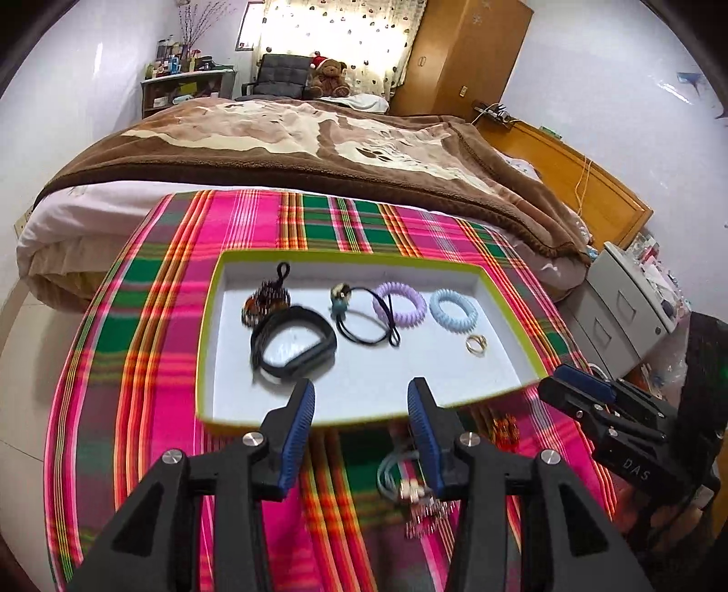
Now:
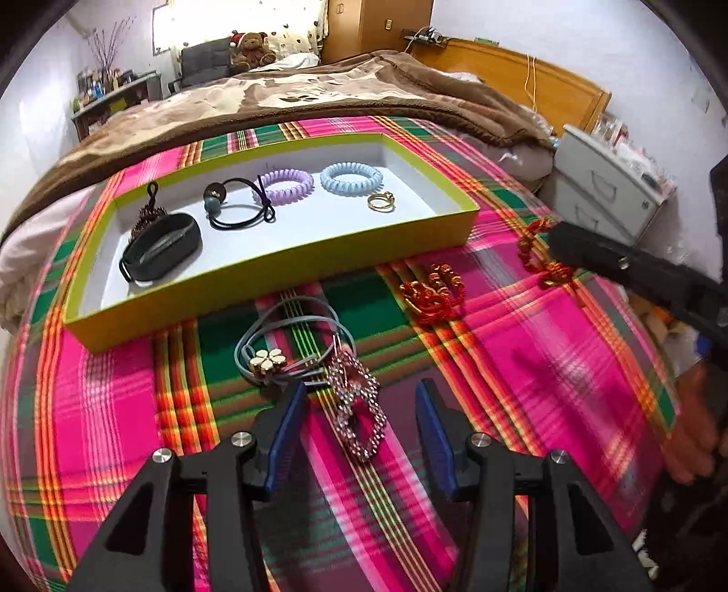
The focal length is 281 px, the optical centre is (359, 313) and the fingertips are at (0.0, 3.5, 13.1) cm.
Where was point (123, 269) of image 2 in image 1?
[255, 361]
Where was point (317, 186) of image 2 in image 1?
[428, 311]
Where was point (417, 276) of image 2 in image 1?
[494, 420]
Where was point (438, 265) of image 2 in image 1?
[508, 417]
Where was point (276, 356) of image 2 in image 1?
[418, 489]
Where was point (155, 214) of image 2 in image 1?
[281, 298]
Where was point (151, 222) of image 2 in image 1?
[275, 305]
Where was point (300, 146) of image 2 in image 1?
[417, 264]
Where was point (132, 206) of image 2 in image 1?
[242, 267]
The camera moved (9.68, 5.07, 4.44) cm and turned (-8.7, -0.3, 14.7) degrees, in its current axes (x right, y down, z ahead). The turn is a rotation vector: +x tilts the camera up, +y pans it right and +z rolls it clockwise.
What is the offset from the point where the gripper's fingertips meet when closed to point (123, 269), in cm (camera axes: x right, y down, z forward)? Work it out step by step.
In image 1: (255, 361)
Lens distortion: too large to triangulate
Depth: about 13.6 cm
Right of the camera: about -15.8 cm
Down from the camera: about -2.9 cm
Offset = (right, down, depth) - fingertips = (-15.8, -2.9, 13.6) - (0.0, 3.5, 13.1) = (-15.8, -6.4, 0.5) cm
Between the fingers? no
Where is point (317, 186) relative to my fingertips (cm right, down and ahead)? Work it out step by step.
In image 1: (428, 311)
Lens distortion: small
With the camera's turn undone = (428, 311) rotated by (8.7, 0.3, -14.7) degrees = (422, 250)
Parallax in x = 422 - 317 = 105 px
Pixels from centre = 422 - 359 = 63 px
Depth = (focal length * move right - pixels from centre * move ahead) / parallax = (281 * 9.68 - 63 * 4.44) / 105 = (2720.08 - 279.72) / 105 = 2440.36 / 105 = 23.2 cm
Right of the camera: about -3.8 cm
Down from the camera: about -11.5 cm
Offset = (right, down, depth) - fingertips = (-3.8, -11.5, 23.2) - (0.0, 3.5, 13.1) = (-3.8, -15.0, 10.1) cm
Between the fingers? no
